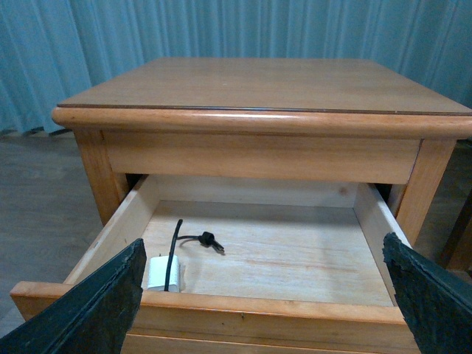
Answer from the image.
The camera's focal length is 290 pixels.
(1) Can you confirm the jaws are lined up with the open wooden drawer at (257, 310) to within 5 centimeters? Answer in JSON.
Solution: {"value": false}
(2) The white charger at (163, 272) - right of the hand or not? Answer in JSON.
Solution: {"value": false}
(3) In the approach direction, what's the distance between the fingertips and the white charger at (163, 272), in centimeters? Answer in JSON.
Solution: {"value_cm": 16.9}
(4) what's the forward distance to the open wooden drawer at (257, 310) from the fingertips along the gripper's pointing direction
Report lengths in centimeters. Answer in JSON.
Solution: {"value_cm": 6.4}
